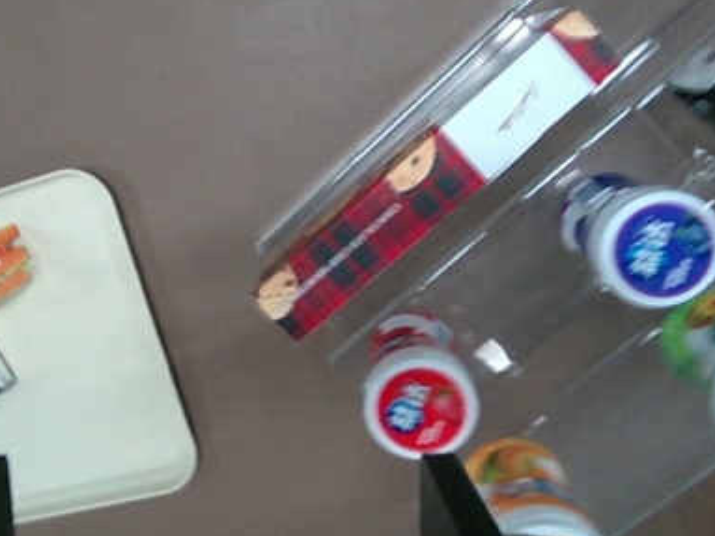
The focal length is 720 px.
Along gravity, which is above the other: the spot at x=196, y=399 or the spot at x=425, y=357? The spot at x=425, y=357 is higher.
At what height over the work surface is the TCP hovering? The tips are 37.1 centimetres up.
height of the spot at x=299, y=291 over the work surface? Its height is 11.1 centimetres.
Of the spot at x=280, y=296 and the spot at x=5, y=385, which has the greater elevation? The spot at x=280, y=296 is higher.
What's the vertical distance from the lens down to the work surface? It's 51.2 centimetres up.
